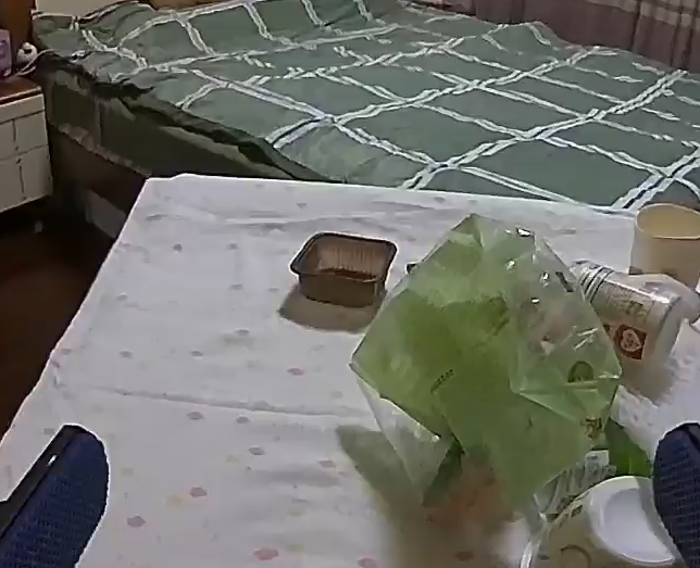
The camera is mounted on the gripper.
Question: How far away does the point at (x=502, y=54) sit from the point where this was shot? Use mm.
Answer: 2121 mm.

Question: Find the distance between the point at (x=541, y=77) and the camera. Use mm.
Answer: 1898 mm.

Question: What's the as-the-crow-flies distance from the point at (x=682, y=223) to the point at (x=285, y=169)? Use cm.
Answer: 93.3 cm.

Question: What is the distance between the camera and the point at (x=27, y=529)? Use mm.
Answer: 81 mm.

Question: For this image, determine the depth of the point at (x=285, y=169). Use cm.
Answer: 131.7 cm.

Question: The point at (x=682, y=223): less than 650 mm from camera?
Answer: Yes.

